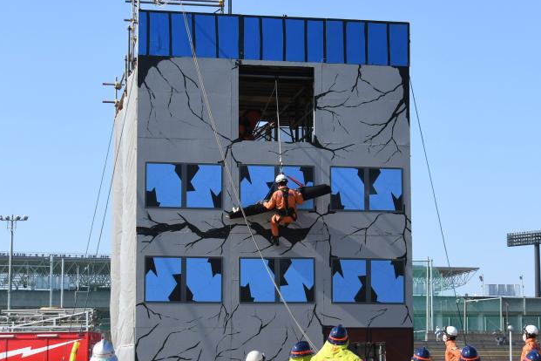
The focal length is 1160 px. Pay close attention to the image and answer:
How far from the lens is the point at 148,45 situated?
105 feet

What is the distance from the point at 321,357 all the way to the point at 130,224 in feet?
46.2

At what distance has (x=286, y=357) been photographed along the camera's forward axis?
31400 millimetres

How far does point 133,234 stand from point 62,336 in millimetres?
9403

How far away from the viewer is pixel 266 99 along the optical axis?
37.7 m

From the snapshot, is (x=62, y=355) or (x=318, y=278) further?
(x=62, y=355)

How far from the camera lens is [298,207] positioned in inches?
1251

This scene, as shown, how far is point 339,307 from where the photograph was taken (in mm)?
31793

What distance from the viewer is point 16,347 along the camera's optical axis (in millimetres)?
39317

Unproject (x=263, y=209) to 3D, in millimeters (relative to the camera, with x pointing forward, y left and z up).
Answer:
(31132, 186, -783)

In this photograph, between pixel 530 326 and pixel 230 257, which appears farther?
pixel 230 257

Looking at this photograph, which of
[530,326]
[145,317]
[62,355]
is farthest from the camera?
[62,355]

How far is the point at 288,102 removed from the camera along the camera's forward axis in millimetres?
37656

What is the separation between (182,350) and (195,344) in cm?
37

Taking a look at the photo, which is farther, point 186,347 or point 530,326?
point 186,347

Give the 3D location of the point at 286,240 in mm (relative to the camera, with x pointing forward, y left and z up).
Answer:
(31706, -430, -1633)

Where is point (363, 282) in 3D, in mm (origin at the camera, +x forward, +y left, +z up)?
(32117, -2591, -2823)

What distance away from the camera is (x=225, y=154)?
104ft

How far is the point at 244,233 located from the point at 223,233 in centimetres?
57

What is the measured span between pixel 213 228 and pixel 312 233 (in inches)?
107

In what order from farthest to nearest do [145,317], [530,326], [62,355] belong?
[62,355] > [145,317] > [530,326]

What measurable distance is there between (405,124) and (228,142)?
5143 millimetres

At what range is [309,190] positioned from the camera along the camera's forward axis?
102 ft
